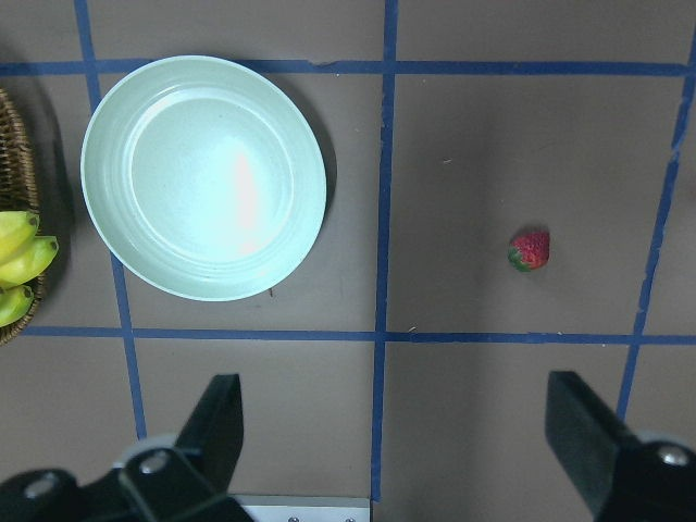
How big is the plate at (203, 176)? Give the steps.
Actual size ≈ 19.6 cm
Opposite edges: (113, 88), (294, 269)
Size in pixels = √((294 − 113)² + (269 − 88)²) = 256 px
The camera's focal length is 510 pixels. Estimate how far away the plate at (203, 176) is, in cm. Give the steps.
Depth = focal length × actual size / size in pixels = 510 × 19.6 / 256 = 39.0 cm
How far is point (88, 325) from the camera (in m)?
0.475
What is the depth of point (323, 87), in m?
0.403
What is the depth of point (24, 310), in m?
0.409
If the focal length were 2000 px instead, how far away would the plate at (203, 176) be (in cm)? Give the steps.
Depth = focal length × actual size / size in pixels = 2000 × 19.6 / 256 = 153.1 cm
